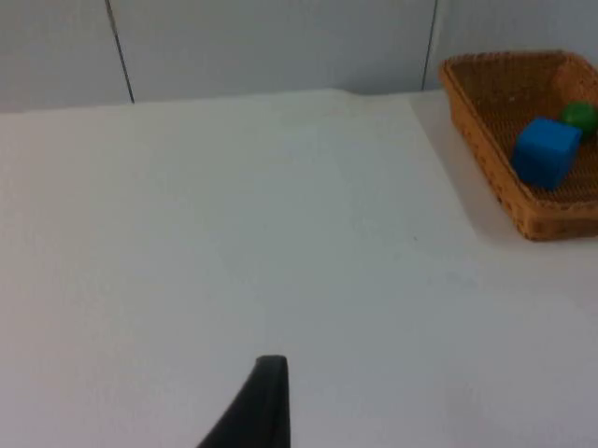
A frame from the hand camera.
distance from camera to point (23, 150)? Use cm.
Its depth is about 68.3 centimetres.
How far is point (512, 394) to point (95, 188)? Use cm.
Best guess: 46.6 centimetres.
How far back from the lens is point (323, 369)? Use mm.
Somewhere near 466 millimetres.
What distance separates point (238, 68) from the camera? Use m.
Its depth is about 0.750 metres.
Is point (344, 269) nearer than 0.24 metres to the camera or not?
No.
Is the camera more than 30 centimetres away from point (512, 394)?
Yes.
